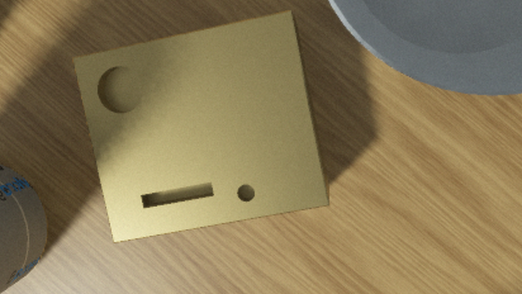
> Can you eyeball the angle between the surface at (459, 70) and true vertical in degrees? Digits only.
24
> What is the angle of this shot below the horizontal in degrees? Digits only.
80
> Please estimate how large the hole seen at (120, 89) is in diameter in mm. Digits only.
16
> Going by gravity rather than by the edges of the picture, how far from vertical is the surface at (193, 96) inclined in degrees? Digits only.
90
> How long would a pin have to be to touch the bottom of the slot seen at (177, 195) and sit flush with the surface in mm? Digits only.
7
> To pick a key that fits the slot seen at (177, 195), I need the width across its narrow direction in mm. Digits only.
5
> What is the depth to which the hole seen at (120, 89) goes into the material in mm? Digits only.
6
